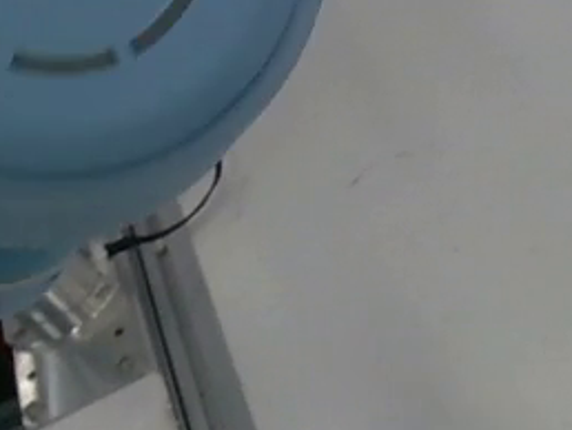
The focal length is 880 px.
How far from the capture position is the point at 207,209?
2.008 feet

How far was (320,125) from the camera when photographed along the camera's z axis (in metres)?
0.625

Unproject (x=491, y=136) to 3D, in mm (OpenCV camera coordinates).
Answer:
(131, -50, 557)

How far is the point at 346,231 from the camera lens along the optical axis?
550 millimetres

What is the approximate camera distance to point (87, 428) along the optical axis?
516mm

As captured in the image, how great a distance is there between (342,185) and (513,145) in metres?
0.113

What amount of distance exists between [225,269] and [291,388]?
0.109 m

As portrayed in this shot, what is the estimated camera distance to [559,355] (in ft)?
1.429

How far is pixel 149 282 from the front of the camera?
58.3 centimetres

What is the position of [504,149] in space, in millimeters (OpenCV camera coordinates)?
(137, -41, 544)

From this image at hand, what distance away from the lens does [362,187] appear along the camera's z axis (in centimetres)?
57.0

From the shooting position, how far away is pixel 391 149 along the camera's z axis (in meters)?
0.582

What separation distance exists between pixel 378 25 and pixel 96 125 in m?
0.590

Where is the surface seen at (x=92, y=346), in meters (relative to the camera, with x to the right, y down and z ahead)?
(-0.117, 0.081, 0.548)

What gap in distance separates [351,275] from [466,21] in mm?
229

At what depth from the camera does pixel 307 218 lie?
22.46 inches
